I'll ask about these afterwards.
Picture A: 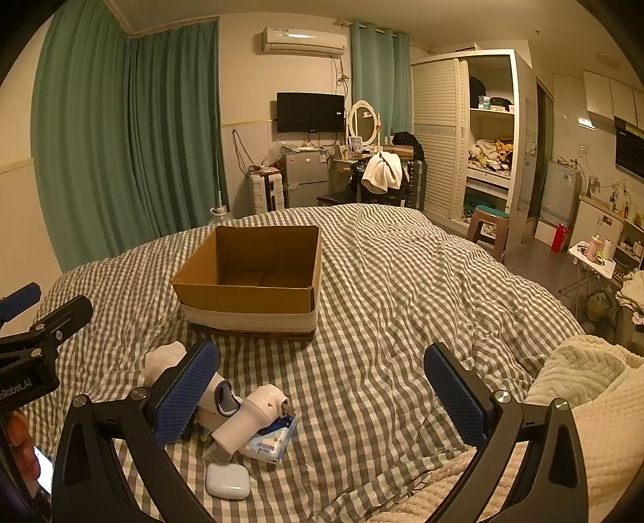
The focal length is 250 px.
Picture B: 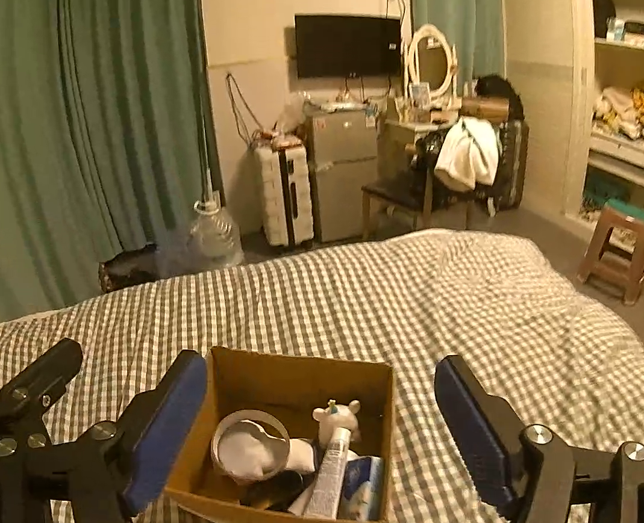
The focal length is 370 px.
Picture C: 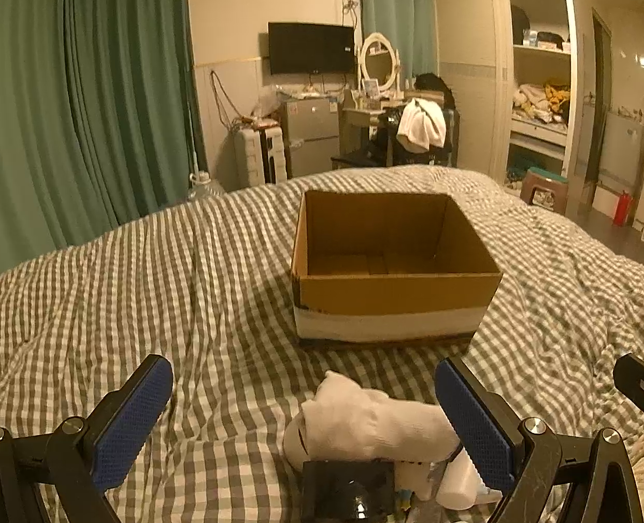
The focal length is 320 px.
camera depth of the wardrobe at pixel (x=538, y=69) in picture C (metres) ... 1.923
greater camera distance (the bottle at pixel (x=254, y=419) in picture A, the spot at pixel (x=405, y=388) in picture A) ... spot at pixel (x=405, y=388) in picture A
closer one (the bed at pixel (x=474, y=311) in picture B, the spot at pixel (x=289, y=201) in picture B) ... bed at pixel (x=474, y=311) in picture B
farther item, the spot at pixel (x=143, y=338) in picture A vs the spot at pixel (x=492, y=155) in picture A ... spot at pixel (x=492, y=155) in picture A
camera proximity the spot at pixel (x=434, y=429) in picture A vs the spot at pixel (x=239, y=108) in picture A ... spot at pixel (x=434, y=429) in picture A
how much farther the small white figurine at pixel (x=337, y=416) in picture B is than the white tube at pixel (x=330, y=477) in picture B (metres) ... 0.058
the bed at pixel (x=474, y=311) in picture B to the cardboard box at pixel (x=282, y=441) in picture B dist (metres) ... 0.431
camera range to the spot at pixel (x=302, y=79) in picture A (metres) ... 2.017
